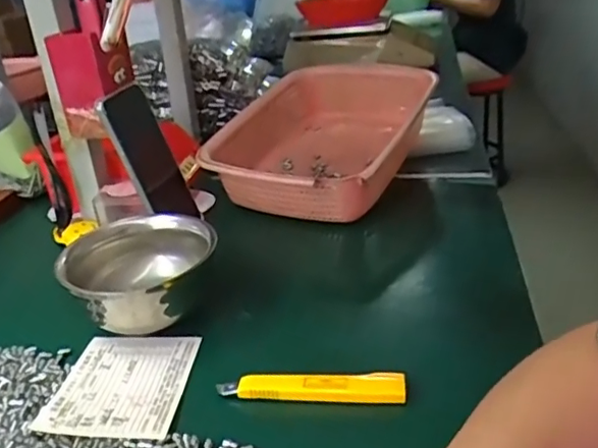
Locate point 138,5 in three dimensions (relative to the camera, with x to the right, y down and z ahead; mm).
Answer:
(-431, -585, 1539)

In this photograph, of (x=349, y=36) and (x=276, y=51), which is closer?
(x=349, y=36)

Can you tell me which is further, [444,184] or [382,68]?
[382,68]

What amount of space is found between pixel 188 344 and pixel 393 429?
177 mm

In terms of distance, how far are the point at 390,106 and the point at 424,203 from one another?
195mm

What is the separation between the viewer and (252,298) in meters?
0.491

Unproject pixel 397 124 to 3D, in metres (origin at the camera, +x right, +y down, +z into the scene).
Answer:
(0.139, -0.140, 0.810)

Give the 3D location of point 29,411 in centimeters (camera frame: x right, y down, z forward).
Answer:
(-18.6, 13.0, 39.7)

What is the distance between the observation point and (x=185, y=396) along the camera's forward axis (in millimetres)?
408

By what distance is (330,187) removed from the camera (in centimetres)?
57.5

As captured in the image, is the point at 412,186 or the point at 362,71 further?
the point at 362,71

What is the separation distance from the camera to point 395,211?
2.121ft

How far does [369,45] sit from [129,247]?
0.881 m

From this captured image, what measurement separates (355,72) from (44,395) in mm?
582

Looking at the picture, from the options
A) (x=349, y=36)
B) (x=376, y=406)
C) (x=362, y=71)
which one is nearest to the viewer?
(x=376, y=406)

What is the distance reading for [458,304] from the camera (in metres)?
0.465

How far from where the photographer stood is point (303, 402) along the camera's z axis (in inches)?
15.43

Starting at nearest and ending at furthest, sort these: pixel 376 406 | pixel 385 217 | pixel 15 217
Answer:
pixel 376 406 < pixel 385 217 < pixel 15 217

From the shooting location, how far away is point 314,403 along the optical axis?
1.284 feet

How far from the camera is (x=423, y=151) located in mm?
768

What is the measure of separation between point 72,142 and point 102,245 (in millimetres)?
158

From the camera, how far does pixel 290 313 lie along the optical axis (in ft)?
1.596

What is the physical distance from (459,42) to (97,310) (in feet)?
6.175
